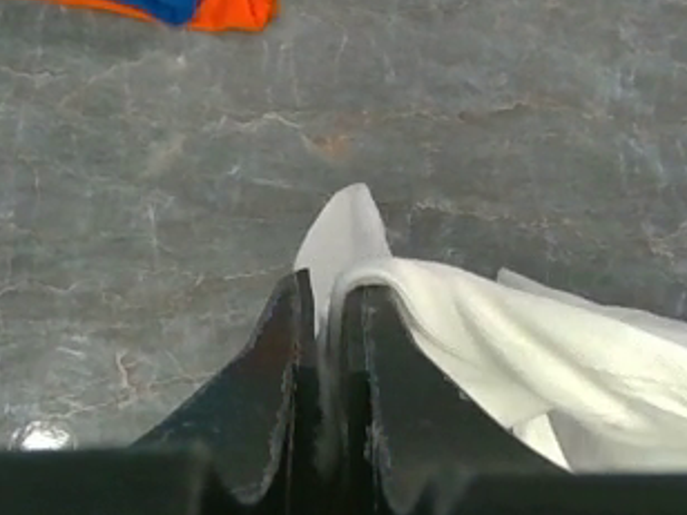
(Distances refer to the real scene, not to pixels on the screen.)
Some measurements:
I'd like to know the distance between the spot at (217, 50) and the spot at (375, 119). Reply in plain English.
distance from the spot at (217, 50) to the spot at (375, 119) is roughly 8.3 cm

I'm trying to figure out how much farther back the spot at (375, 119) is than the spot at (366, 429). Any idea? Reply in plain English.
Subtracting the depth of the spot at (366, 429) from that of the spot at (375, 119) gives 33.6 cm.

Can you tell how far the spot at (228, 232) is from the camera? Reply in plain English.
The spot at (228, 232) lies at roughly 39.7 cm from the camera.

